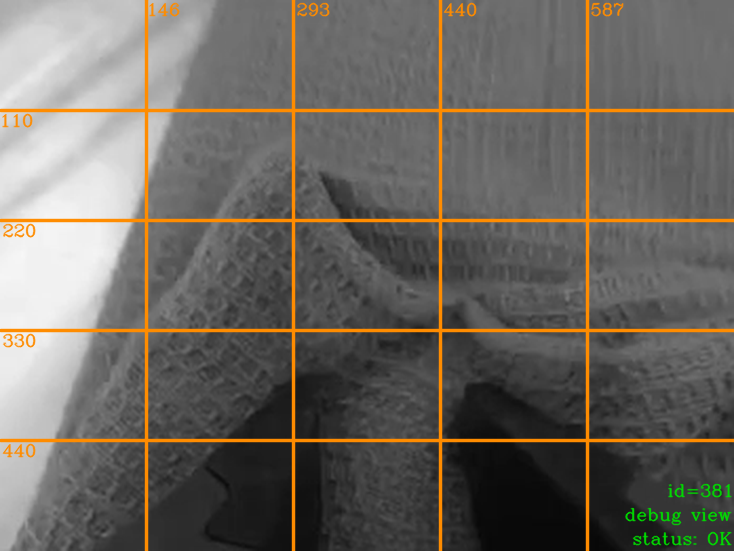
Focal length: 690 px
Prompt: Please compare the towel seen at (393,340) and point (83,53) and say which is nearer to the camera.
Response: The towel seen at (393,340) is in front.

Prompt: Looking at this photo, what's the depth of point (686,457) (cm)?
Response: Roughly 10.8 centimetres from the viewpoint.

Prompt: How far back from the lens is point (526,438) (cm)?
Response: I'd say 8.6 centimetres.

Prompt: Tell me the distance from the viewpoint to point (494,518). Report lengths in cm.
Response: It's about 9.1 centimetres away.

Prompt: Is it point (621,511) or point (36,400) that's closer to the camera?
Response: Point (621,511), it seems.

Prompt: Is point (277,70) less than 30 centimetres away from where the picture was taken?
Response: Yes.

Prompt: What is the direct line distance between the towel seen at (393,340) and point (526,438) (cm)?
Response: Looks like 3.1 centimetres.

